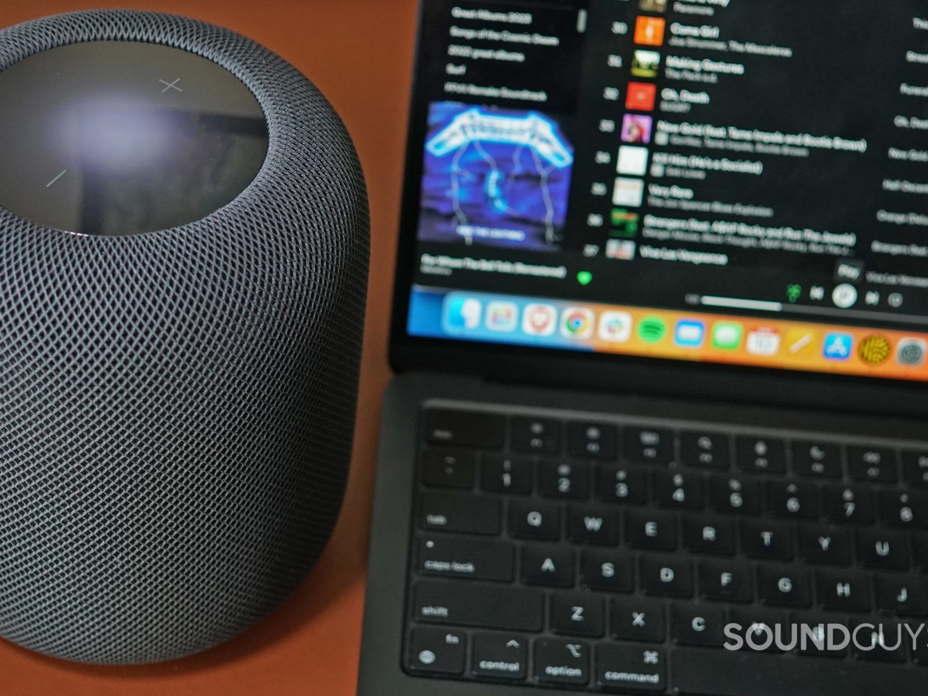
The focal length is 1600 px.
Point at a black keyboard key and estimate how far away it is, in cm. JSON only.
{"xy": [478, 604], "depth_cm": 50.8}
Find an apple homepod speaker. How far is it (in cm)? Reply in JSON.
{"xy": [113, 328], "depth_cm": 40.2}
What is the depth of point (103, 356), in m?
0.40
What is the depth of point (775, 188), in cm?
54.7
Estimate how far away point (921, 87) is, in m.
0.53
